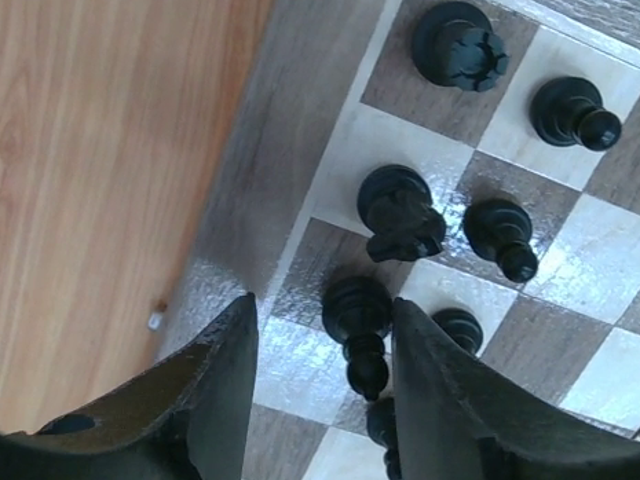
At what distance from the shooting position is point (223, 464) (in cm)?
9.7

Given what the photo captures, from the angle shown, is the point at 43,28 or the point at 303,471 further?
the point at 303,471

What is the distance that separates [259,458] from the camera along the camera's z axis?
0.603 feet

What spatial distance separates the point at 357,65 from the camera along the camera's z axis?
132 millimetres

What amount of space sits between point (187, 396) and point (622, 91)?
0.116m

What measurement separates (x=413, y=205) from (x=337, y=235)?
0.026 m

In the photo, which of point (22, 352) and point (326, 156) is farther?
point (22, 352)

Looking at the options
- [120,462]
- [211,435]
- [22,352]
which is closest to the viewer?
[120,462]

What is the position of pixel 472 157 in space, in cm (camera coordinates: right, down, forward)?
(3.6, -2.0, 14.1)

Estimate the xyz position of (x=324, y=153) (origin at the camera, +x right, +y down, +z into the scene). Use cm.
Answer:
(0.1, -2.1, 14.1)

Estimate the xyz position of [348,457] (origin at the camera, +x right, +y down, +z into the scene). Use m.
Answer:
(0.009, 0.067, 0.183)

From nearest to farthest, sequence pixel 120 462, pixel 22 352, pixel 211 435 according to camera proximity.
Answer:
pixel 120 462, pixel 211 435, pixel 22 352

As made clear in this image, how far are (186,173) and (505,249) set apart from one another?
90 mm

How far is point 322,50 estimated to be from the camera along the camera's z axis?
0.429ft

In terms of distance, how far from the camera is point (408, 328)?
0.395 ft

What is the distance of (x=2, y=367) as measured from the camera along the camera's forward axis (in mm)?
199

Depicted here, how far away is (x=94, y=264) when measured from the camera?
0.597 ft

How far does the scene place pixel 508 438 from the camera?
6.7cm

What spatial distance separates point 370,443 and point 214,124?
0.105 metres

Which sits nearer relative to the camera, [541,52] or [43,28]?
[541,52]

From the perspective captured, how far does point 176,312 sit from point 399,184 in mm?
69

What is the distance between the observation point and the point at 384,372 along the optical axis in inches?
5.47

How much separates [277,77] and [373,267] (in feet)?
0.175
